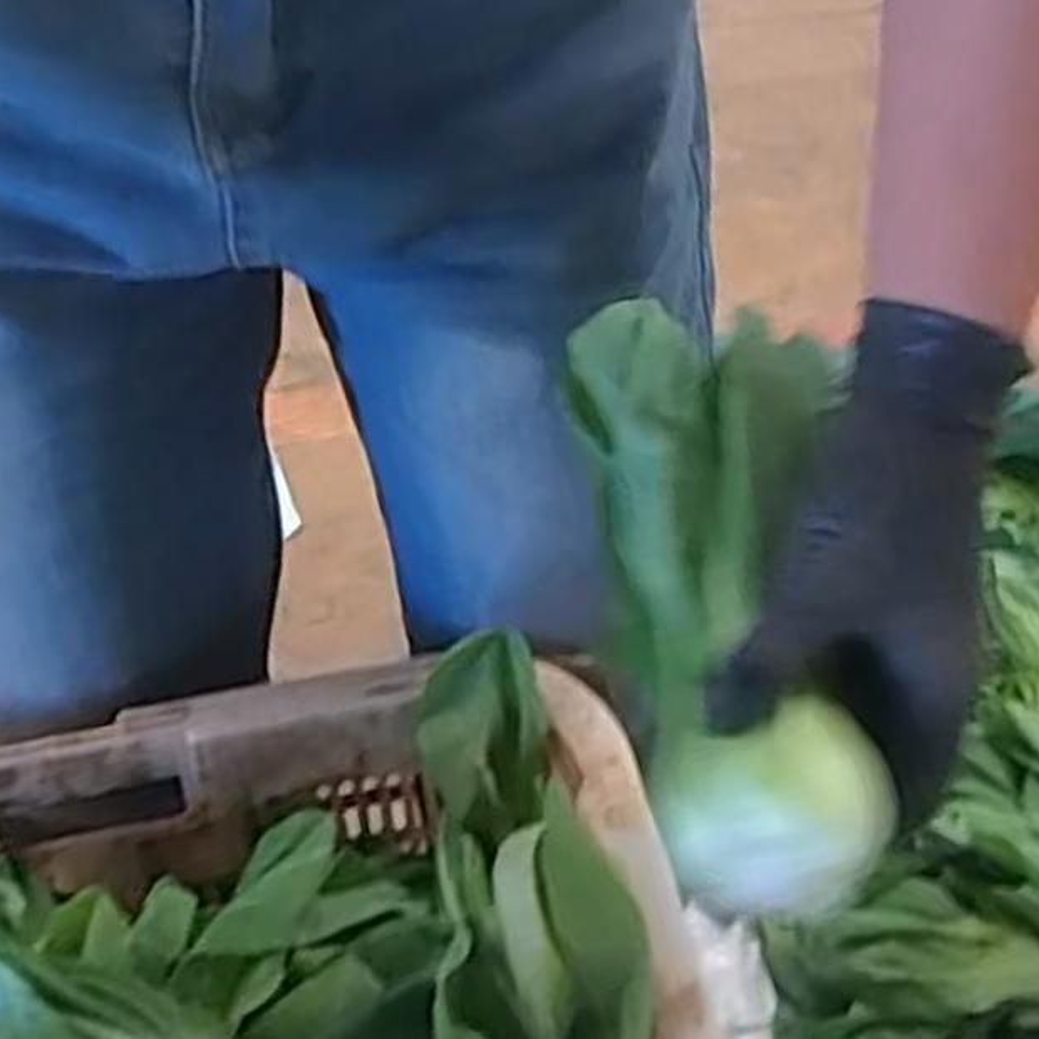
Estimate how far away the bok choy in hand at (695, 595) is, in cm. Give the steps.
Opposite edges: (660, 306), (746, 920)
True size ≈ 18.8 cm
Apparent size = √((746 - 660)² + (920 - 306)²) = 620 px
Focal length ≈ 1280 px
Distance from the camera = focal length × true size / apparent size = 1280 × 18.8 / 620 = 38.8 cm
